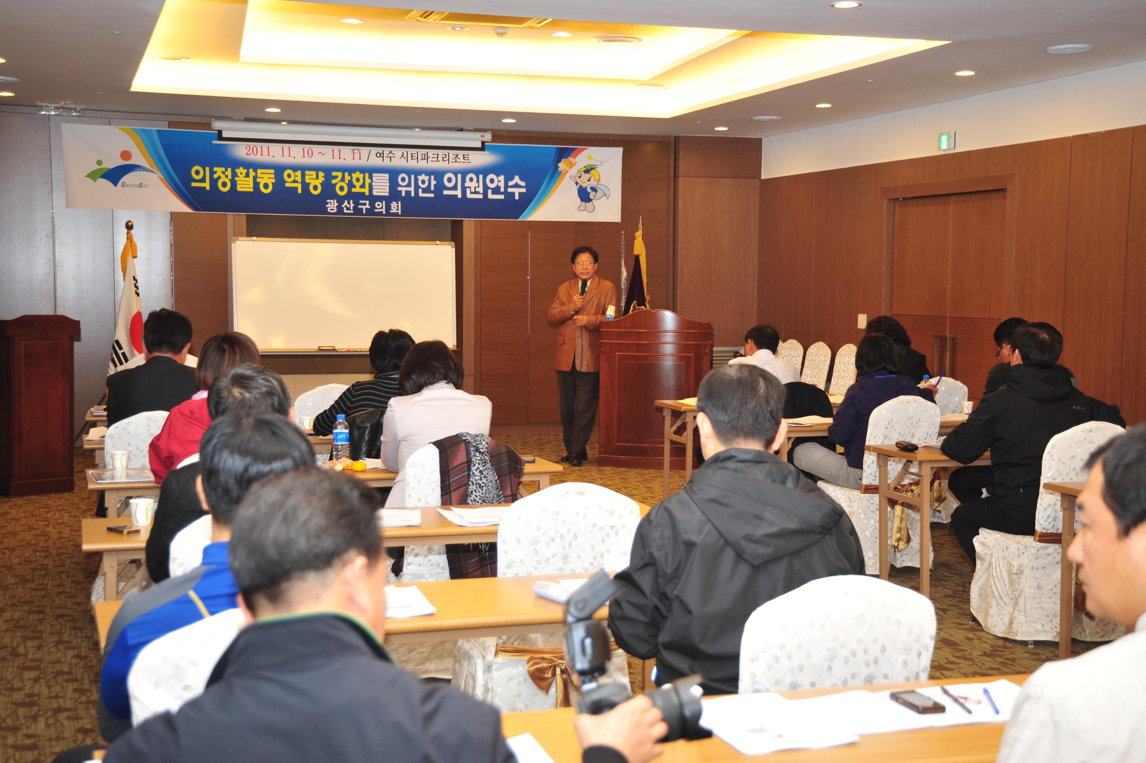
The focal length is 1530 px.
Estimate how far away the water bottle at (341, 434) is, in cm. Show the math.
Endpoints: (339, 413), (339, 460)
True size ≈ 18.5 cm
Size in pixels = 460 − 413 = 47 px
Distance = focal length × true size ÷ size in pixels = 1530 × 18.5 ÷ 47 = 602.2 cm
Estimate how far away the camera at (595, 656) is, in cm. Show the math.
Endpoints: (573, 591), (708, 737)
True size ≈ 28.9 cm
Size in pixels = √((708 − 573)² + (737 − 591)²) = 199 px
Distance = focal length × true size ÷ size in pixels = 1530 × 28.9 ÷ 199 = 222.2 cm
